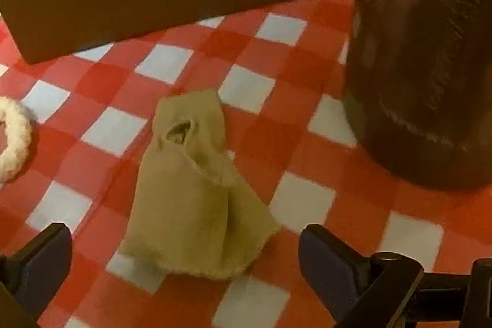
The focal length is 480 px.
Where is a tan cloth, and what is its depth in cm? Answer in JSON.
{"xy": [198, 219], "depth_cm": 19.1}
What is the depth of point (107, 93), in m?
0.274
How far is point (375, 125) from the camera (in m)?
0.208
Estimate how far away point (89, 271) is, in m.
0.208
